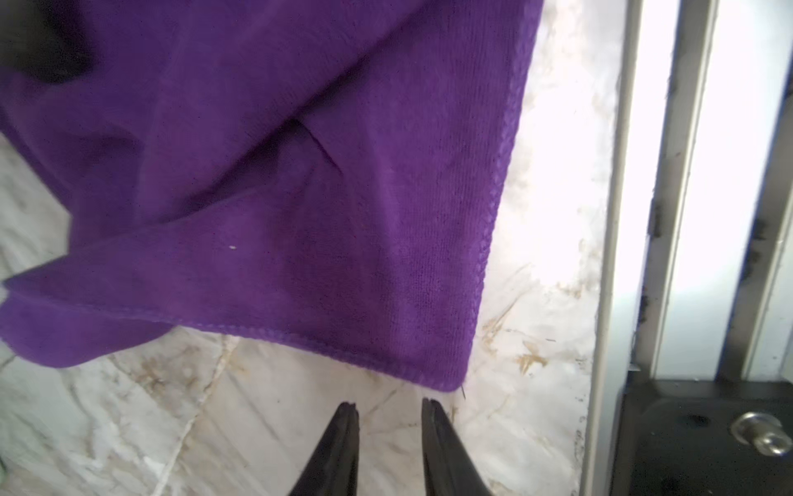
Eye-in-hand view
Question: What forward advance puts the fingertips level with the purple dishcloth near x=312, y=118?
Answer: The purple dishcloth near x=312, y=118 lies ahead of the gripper tips, along the gripper axis, by 48 millimeters.

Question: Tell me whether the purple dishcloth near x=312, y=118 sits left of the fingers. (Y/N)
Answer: Y

